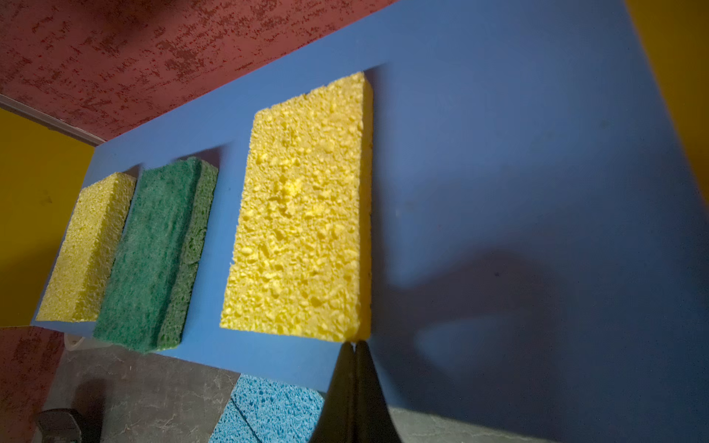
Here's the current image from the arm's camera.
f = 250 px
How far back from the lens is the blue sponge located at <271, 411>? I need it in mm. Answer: Roughly 259 mm
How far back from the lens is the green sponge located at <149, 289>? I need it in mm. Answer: Roughly 152 mm
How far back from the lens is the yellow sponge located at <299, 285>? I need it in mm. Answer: Roughly 107 mm
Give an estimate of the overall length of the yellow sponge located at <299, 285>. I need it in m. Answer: Roughly 0.116 m
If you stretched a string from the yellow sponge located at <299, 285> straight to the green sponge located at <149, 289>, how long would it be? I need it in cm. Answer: Roughly 11.1 cm
